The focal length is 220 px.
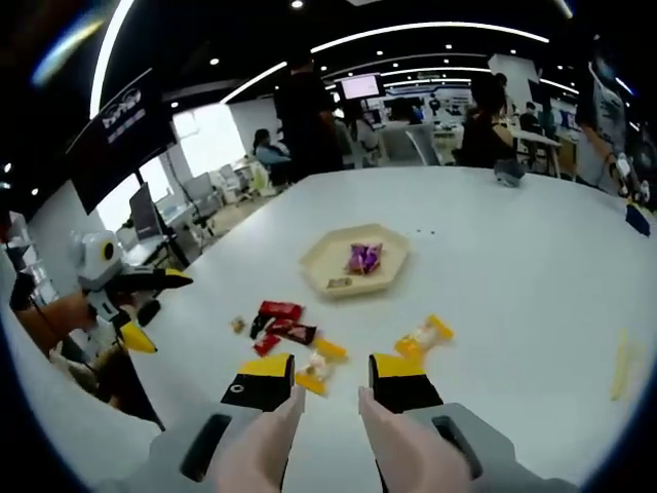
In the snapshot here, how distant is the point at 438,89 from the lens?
4.09m

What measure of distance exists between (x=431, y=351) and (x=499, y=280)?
7.17 inches

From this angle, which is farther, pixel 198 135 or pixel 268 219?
pixel 198 135

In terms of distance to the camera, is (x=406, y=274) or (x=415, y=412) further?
(x=406, y=274)

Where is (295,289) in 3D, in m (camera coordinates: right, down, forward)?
(-0.072, 0.068, 0.418)

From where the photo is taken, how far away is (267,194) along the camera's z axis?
4.01 meters

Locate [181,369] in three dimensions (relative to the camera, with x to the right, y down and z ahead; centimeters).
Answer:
(-28.6, 21.7, 29.5)

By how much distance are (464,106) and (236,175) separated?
5839 millimetres

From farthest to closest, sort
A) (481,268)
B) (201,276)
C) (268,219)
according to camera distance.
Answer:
(268,219) → (201,276) → (481,268)

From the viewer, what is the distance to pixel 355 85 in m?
2.14

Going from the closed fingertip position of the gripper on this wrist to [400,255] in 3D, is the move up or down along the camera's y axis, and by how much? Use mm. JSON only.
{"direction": "up", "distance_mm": 54}

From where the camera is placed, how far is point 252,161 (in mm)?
3810

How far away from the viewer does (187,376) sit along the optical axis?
0.920 feet

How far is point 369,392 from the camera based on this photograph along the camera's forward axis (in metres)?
0.07

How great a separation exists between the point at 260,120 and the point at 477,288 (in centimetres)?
667.3

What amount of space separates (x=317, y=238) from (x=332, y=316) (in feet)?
0.87

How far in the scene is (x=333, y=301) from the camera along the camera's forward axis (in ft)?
1.20

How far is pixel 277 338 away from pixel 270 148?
8.977 ft

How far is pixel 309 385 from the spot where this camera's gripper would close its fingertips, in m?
0.16

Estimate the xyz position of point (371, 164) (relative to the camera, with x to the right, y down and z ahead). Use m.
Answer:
(0.354, -0.816, 1.841)

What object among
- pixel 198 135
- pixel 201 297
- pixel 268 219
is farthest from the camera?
pixel 198 135

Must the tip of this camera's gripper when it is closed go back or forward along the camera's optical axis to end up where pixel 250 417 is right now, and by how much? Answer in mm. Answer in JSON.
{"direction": "back", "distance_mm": 80}

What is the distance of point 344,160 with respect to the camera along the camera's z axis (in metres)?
1.79

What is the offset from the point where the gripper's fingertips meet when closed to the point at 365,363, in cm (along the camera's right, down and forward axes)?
(3.3, 8.6, 12.9)

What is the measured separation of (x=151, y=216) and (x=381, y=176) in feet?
3.22

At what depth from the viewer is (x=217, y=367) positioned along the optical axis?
0.29 m

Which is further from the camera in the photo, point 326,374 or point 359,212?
point 359,212
